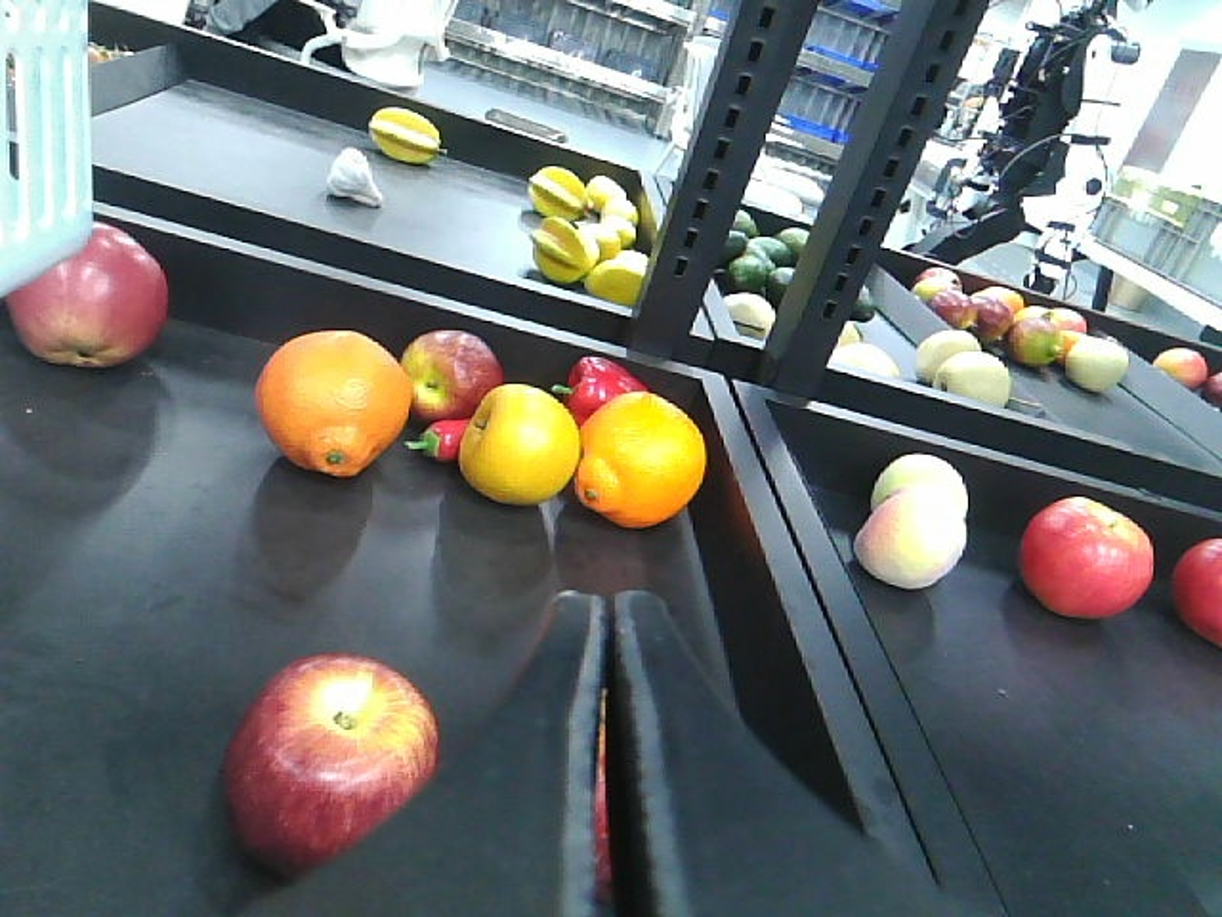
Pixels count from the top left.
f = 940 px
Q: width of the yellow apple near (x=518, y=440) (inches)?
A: around 3.2 in
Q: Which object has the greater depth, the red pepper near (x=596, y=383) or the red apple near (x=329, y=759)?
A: the red pepper
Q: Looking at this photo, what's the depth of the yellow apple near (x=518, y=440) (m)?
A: around 0.623 m
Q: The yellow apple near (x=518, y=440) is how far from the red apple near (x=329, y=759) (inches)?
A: around 12.2 in
